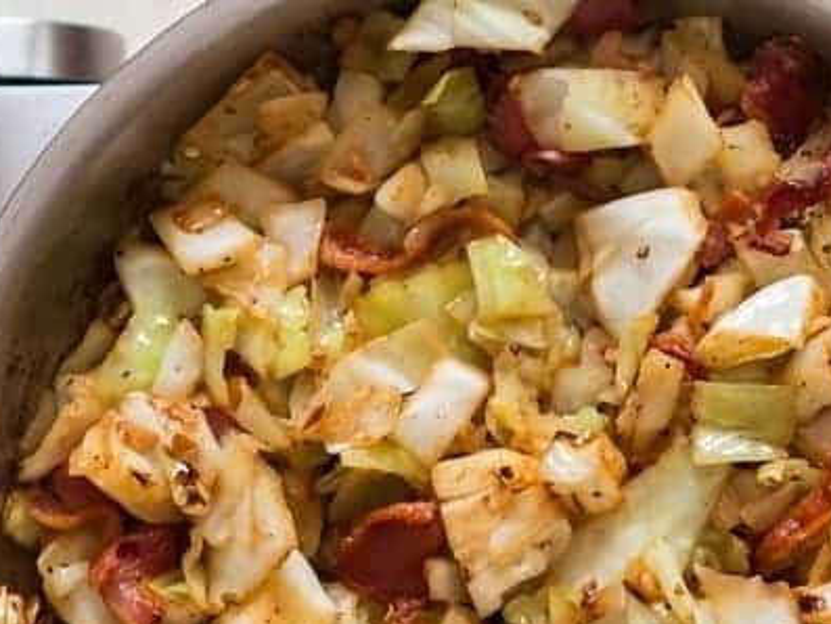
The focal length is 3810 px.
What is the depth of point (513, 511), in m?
0.79
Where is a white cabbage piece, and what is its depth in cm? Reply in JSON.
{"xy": [641, 524], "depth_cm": 79.9}
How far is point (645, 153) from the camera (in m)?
0.81
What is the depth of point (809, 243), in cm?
80.3
